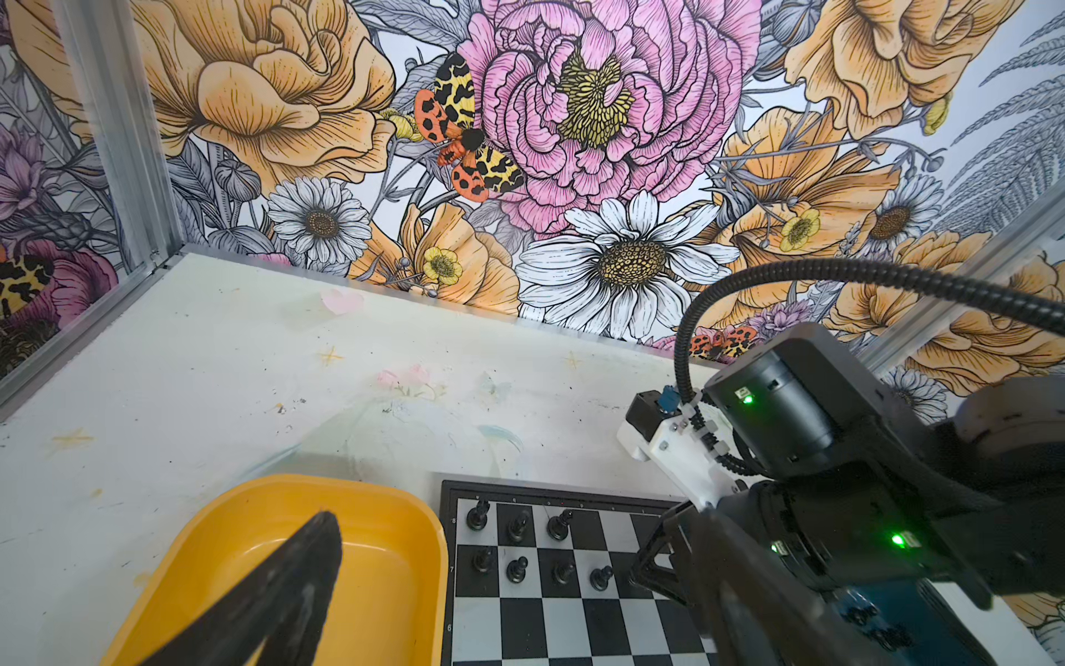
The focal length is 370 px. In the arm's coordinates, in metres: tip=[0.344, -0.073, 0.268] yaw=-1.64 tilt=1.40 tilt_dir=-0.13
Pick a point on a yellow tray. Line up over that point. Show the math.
Yellow tray: at (386, 609)
Going straight down, the gripper lands: below the picture
Gap right in the picture ≈ -0.020 m
Gap up in the picture ≈ 0.058 m
Picture right, in the arm's axes = (cos(yaw), sin(yaw)) = (cos(-1.64), sin(-1.64)) = (-0.069, -0.998)
Picture up, in the arm's axes = (-sin(yaw), cos(yaw)) = (0.998, -0.069)
Move = gap right × picture right + gap up × picture up = -0.020 × (-0.069, -0.998) + 0.058 × (0.998, -0.069) = (0.059, 0.016) m
Target = tip + move = (0.344, -0.073) + (0.059, 0.016) = (0.403, -0.057) m
Distance to move = √(0.059² + 0.016²) = 0.061 m
Lined up before the move (within 0.02 m)? 0.061 ≥ 0.02, so no
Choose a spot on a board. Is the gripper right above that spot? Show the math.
Board: at (530, 622)
Going straight down, the gripper lands: below the picture
Gap right in the picture ≈ 0.088 m
Gap up in the picture ≈ 0.055 m
Picture right, in the arm's axes = (cos(yaw), sin(yaw)) = (cos(-1.64), sin(-1.64)) = (-0.069, -0.998)
Picture up, in the arm's axes = (-sin(yaw), cos(yaw)) = (0.998, -0.069)
Move = gap right × picture right + gap up × picture up = 0.088 × (-0.069, -0.998) + 0.055 × (0.998, -0.069) = (0.049, -0.092) m
Target = tip + move = (0.344, -0.073) + (0.049, -0.092) = (0.393, -0.165) m
Distance to move = √(0.049² + (-0.092)²) = 0.104 m
Lined up (within 0.02 m)? 0.104 ≥ 0.02, so no
